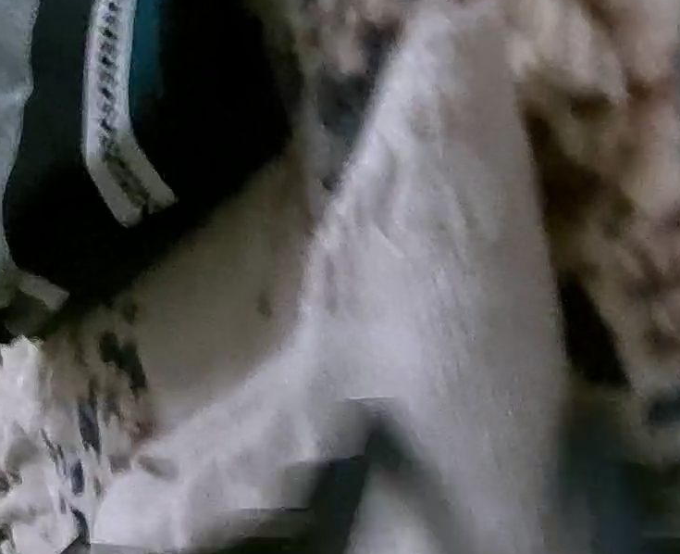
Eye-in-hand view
**Question:** I'm trying to figure out how much farther back the spot at [6, 144] is than the spot at [114, 85]. Any idea? In millimetres, please.
**Answer:** 55 millimetres

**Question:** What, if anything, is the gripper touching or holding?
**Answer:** The dark gripper tips at the bottom seem to be at or against the pale fabric, but the blur makes it unclear whether they hold it.

**Question:** Which of the spot at [118, 303] and the spot at [574, 211] is the camera farther from?
**Answer:** the spot at [118, 303]

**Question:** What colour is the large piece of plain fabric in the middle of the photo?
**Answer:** Off-white or pale grey

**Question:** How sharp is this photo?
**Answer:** It is blurry and grainy, with little fine detail visible.

**Question:** Along the camera's optical axis, how much farther is the spot at [44, 345] than the spot at [656, 290]? In millimetres, please.
**Answer:** 265 millimetres

